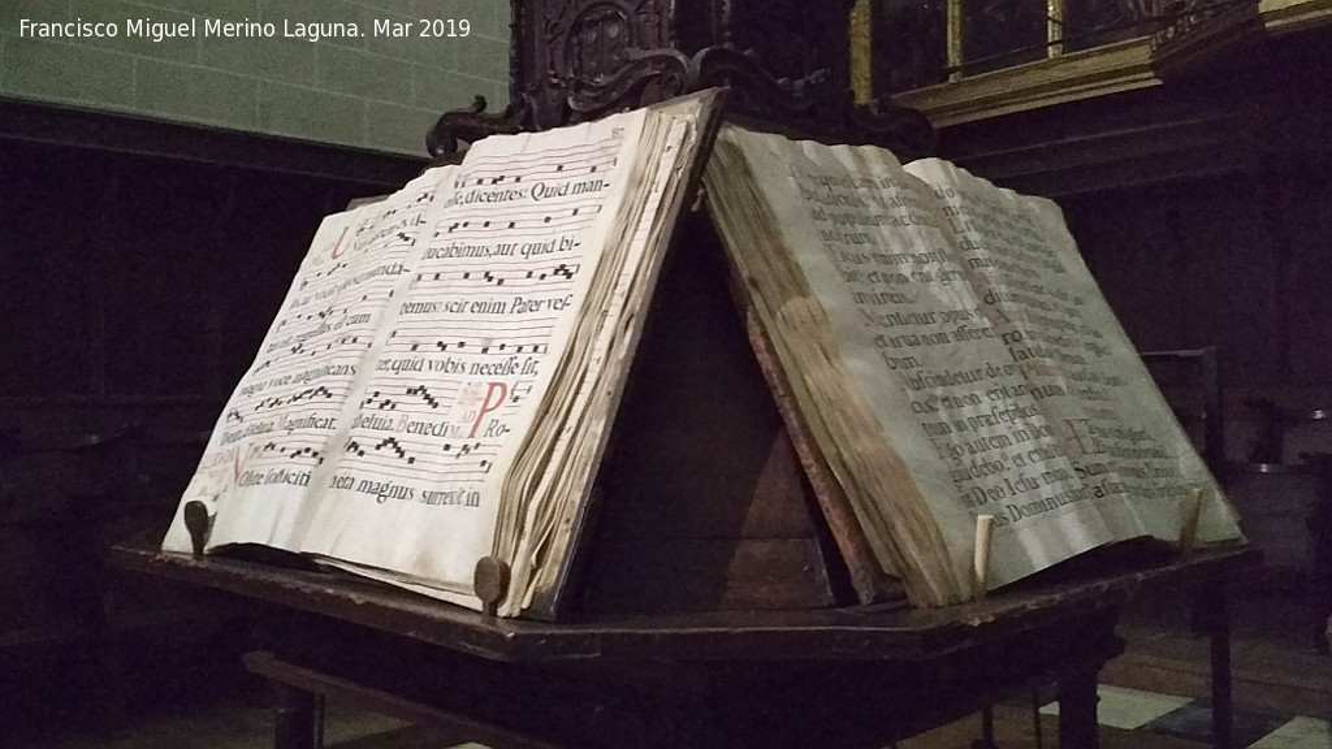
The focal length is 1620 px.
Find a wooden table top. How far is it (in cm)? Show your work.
Location: (710, 628)
Edge pixels: (119, 565), (1254, 565)
Size in the image = 1254 - 119 = 1135 px
Actual size ≈ 127.5 cm
Distance = focal length * actual size / size in the image = 1620 * 127.5 / 1135 = 182.0 cm
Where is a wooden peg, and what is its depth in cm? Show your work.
Location: (982, 555)
Edge pixels: (978, 600), (986, 515)
Size in the image = sqrt((986 - 978)^2 + (600 - 515)^2) = 85 px
Actual size ≈ 10.1 cm
Distance = focal length * actual size / size in the image = 1620 * 10.1 / 85 = 192.5 cm
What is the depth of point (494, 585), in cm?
180.9
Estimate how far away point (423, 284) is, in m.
2.219
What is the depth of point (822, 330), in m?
2.026
